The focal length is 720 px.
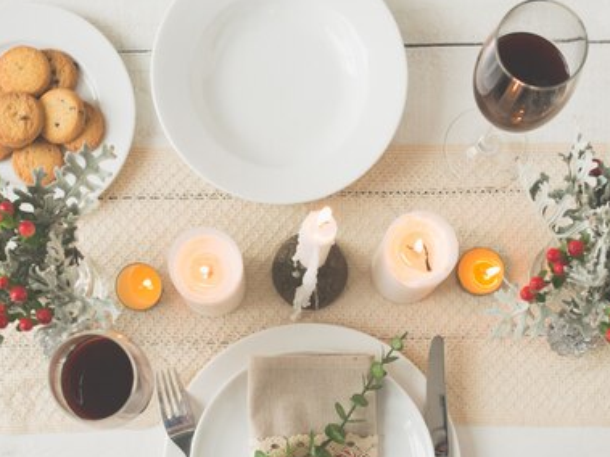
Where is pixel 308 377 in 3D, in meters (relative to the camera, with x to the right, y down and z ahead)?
(0.00, 0.17, 0.82)

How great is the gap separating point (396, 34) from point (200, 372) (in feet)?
1.56

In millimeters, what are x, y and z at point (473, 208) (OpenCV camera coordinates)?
(212, -25, 914)

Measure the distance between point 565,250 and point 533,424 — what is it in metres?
0.27

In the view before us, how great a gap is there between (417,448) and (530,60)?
46 cm

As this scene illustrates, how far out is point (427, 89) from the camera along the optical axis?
94 centimetres

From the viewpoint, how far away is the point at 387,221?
0.91 meters

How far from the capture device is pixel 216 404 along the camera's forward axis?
2.68 feet

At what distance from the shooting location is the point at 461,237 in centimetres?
91

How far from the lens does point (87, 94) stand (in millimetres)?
895

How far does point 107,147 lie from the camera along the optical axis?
2.40 ft

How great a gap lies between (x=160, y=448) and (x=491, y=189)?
53cm

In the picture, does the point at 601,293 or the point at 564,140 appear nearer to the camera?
the point at 601,293

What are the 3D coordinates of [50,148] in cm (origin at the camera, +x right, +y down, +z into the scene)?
(-30, -9, 85)

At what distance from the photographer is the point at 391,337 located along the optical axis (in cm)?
88

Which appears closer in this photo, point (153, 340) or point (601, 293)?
point (601, 293)

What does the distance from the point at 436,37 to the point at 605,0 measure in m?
0.23

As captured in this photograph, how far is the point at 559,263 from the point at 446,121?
285mm

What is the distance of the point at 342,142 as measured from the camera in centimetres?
91

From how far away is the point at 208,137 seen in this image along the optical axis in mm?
879
